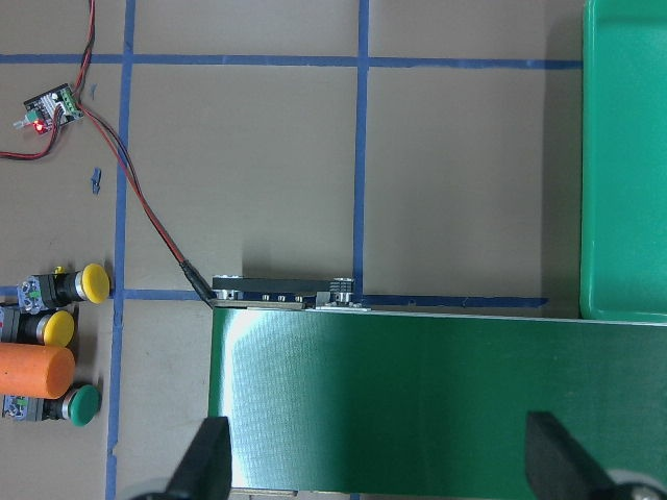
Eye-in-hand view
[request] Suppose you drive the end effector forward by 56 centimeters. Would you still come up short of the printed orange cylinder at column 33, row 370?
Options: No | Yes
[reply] No
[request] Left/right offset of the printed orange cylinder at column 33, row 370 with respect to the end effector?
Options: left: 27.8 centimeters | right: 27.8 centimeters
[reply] left: 27.8 centimeters
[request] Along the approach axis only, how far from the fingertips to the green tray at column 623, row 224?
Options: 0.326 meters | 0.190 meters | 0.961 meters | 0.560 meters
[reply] 0.326 meters
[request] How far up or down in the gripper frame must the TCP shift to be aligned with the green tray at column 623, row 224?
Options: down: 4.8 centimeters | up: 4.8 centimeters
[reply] up: 4.8 centimeters
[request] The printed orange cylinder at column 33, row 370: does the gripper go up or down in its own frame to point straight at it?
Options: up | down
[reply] down
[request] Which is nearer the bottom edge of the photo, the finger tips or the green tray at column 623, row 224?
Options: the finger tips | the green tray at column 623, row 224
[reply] the finger tips
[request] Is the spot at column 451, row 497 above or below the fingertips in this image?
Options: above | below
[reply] below
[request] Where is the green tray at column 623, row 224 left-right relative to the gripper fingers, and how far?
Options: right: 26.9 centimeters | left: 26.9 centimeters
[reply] right: 26.9 centimeters
